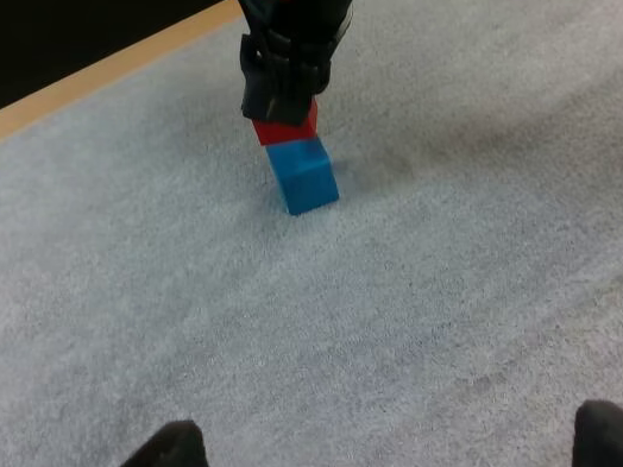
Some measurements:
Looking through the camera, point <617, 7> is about 623 mm away.
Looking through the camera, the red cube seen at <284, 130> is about 487 mm away.
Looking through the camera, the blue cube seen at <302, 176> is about 517 mm away.
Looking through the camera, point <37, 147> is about 647 mm away.
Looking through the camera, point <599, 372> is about 420 mm away.
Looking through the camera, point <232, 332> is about 487 mm away.
